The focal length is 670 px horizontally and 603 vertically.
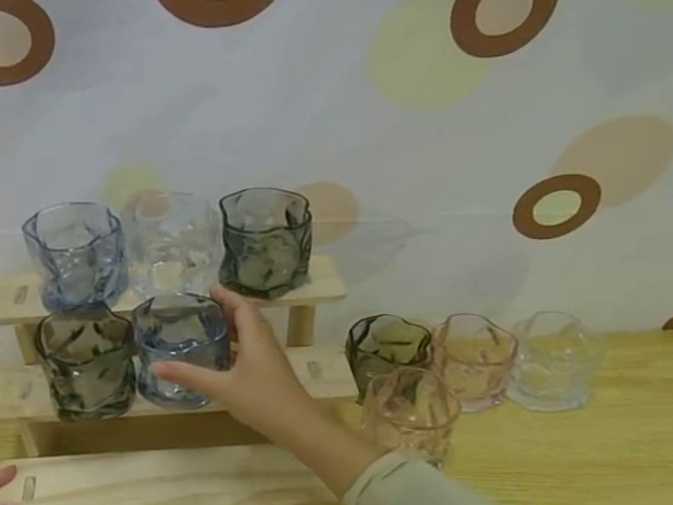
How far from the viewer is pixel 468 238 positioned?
0.668 meters

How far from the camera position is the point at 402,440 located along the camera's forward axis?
0.571 meters

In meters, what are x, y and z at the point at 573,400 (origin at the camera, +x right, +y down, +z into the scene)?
(0.217, 0.156, 0.684)

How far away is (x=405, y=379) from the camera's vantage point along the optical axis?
2.057 ft

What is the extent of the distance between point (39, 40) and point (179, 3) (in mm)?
102

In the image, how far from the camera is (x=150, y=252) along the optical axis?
0.515 metres

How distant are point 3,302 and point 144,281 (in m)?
0.123

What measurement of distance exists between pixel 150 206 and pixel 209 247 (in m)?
0.072

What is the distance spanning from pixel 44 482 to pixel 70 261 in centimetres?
20.0

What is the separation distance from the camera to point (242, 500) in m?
0.504

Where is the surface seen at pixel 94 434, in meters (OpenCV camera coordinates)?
(-0.211, 0.180, 0.551)

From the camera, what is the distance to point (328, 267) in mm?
579

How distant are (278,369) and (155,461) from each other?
0.513 feet

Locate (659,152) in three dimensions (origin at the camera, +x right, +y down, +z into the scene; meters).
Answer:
(0.259, -0.088, 0.644)

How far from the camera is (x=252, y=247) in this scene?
52.8cm

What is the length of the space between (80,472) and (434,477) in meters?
0.279

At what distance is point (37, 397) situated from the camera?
1.607 feet

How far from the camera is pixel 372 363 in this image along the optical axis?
0.661 meters
